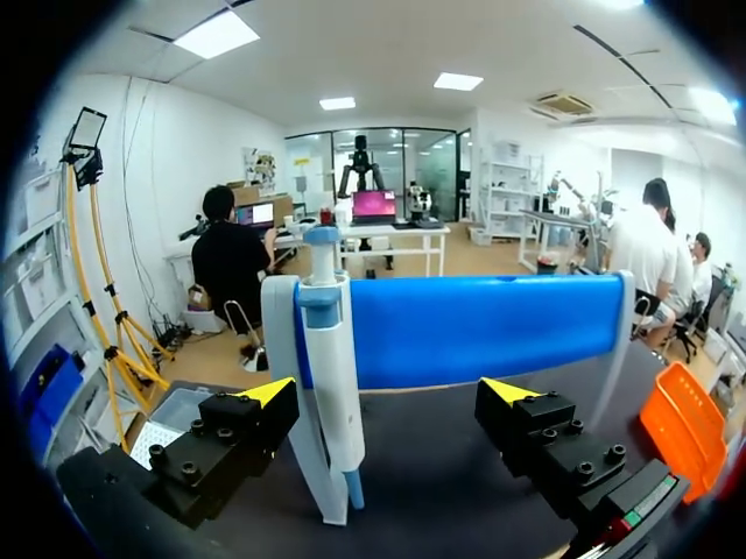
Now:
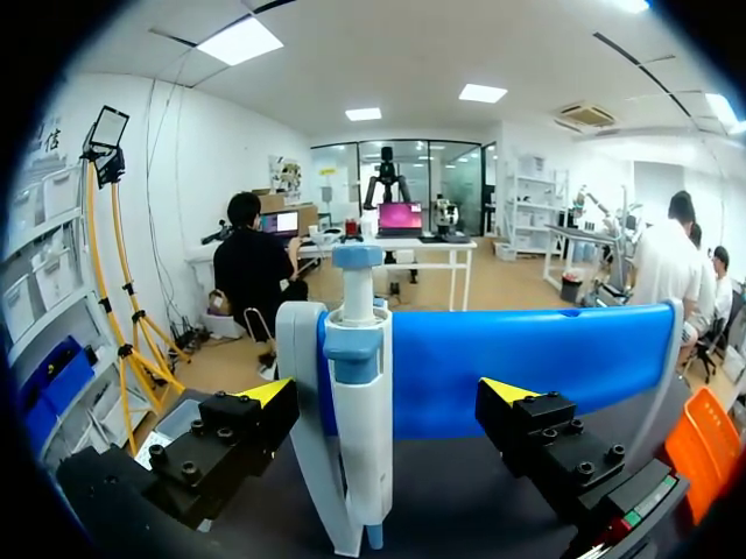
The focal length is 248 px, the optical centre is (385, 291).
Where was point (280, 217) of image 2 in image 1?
[255, 209]
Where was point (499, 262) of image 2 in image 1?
[474, 247]
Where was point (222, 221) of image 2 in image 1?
[198, 216]
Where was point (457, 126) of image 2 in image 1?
[432, 113]
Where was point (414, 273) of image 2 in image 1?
[389, 259]
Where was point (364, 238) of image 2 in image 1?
[338, 226]
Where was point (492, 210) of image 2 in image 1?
[467, 196]
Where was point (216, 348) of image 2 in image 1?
[198, 344]
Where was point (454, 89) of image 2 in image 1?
[428, 78]
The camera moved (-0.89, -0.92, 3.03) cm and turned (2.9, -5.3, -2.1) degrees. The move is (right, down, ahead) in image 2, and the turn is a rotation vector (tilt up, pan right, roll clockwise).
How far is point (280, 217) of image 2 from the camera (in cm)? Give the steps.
Same point in image 1: (255, 209)
Lens distortion: too large to triangulate
Depth by eye ≈ 174.3 cm
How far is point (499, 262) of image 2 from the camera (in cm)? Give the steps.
Same point in image 1: (474, 247)
Lens distortion: too large to triangulate
Depth by eye ≈ 357.5 cm
